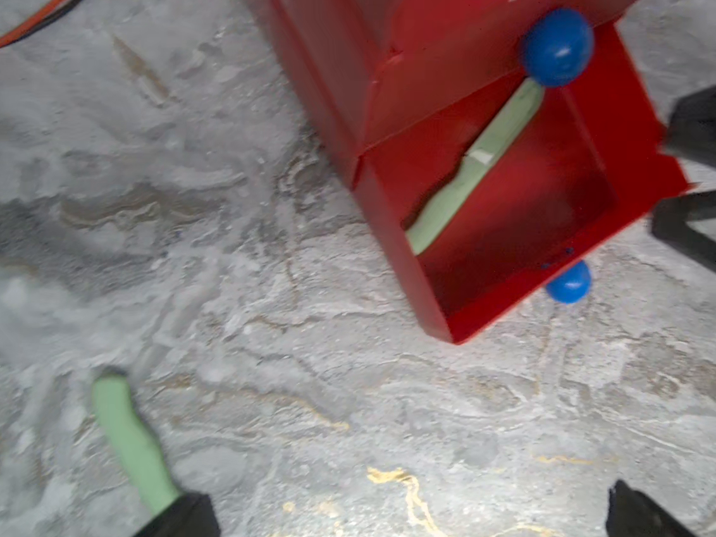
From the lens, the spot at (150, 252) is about 27.4 cm away.
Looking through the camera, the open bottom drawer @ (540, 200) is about 29.3 cm away.
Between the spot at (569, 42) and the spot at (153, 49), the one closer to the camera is the spot at (569, 42).
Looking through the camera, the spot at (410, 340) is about 27.8 cm away.
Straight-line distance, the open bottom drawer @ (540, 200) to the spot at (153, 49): 27.0 cm.
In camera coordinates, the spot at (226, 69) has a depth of 28.9 cm.
